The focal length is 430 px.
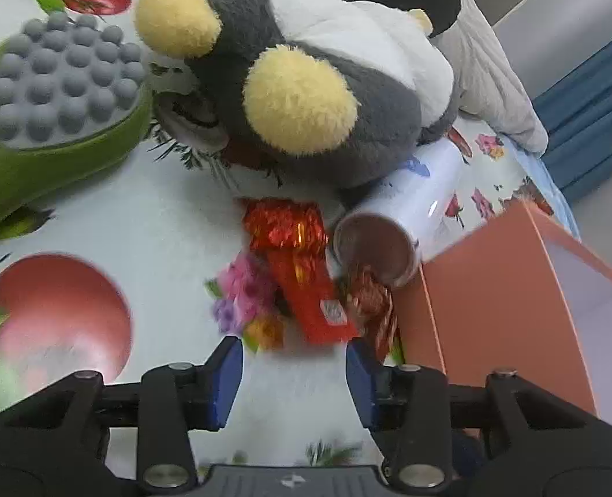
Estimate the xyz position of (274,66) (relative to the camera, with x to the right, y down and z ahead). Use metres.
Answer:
(-0.014, -0.085, 0.190)

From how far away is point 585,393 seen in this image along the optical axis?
0.597 ft

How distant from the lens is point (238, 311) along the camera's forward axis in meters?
0.229

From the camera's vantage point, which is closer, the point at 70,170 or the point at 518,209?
the point at 70,170

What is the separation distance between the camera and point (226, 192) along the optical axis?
265mm

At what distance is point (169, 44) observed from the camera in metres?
0.218

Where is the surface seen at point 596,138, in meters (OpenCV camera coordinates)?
(1.548, -0.584, 1.872)

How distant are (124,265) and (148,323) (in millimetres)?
32

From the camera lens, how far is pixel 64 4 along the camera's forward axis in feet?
0.796

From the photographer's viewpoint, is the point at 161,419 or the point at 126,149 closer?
the point at 161,419

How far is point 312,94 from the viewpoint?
19.0 centimetres

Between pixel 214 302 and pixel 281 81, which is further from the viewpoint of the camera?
pixel 214 302

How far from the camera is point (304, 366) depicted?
0.784 feet

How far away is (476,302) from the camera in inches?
10.17

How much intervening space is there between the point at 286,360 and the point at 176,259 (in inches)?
3.17

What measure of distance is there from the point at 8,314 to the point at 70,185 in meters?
0.078

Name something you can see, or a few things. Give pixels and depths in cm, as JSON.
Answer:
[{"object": "tipped white can", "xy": [399, 225], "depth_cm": 26.7}, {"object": "orange box", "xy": [527, 322], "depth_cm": 22.3}, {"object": "green massage brush", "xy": [8, 144], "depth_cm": 14.9}]

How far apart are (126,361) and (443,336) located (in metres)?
0.195
